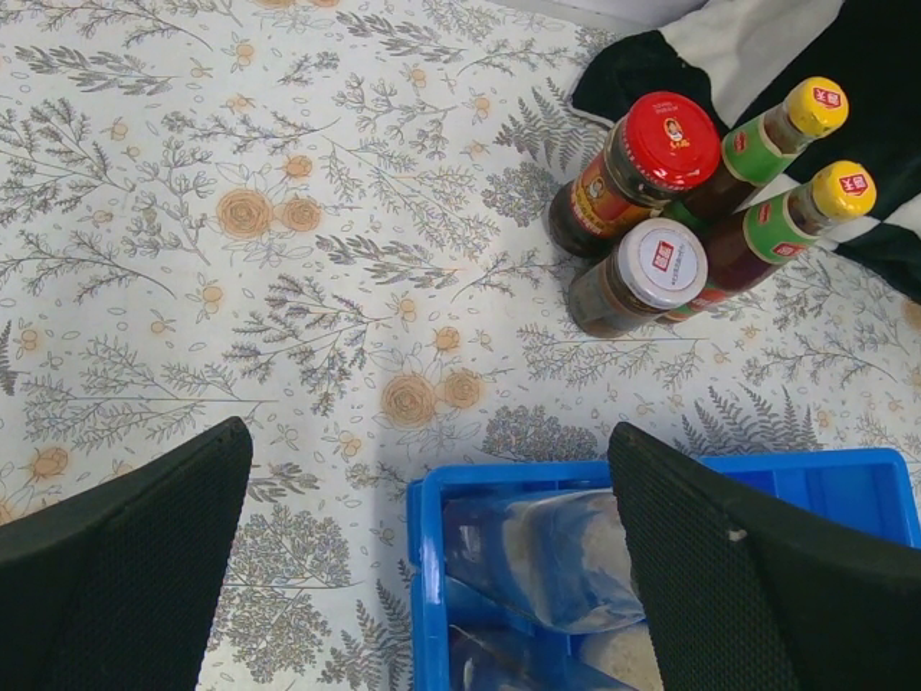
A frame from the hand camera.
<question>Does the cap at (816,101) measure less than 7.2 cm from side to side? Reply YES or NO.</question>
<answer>YES</answer>
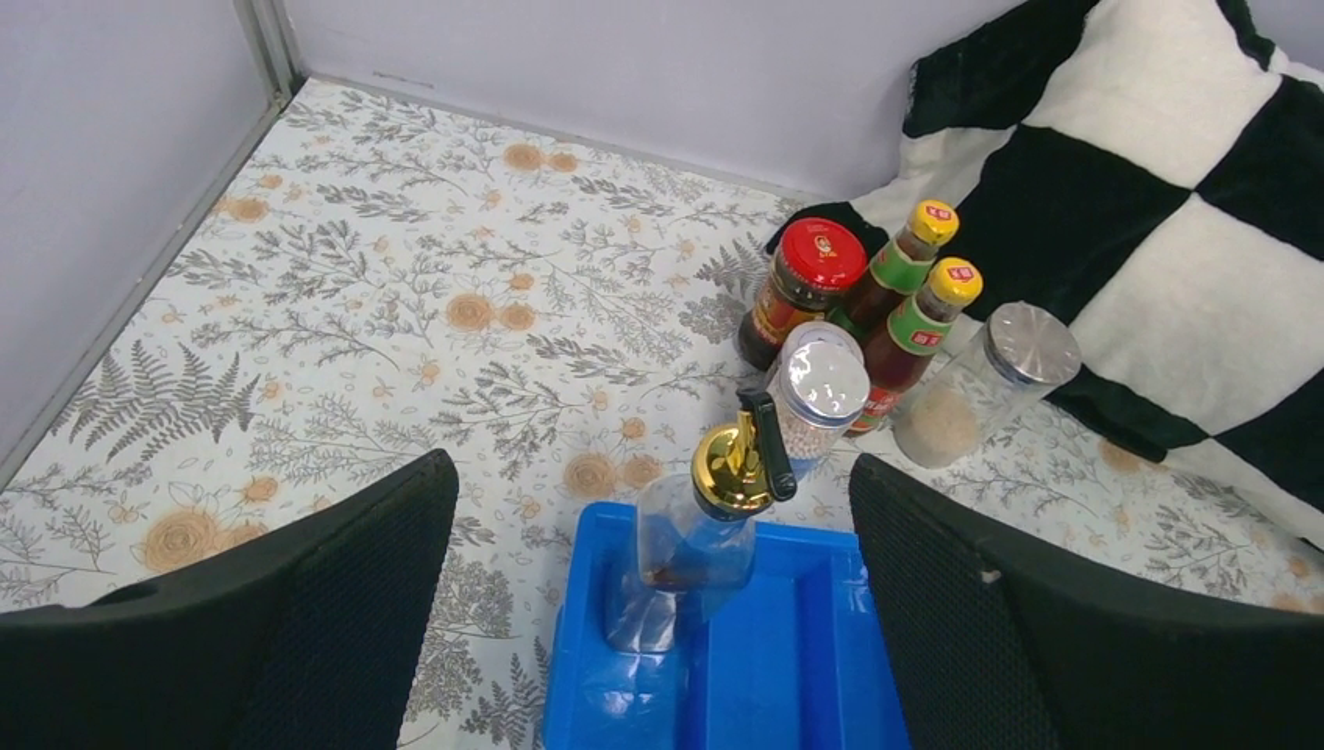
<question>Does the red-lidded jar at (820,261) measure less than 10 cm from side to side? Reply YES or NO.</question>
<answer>YES</answer>
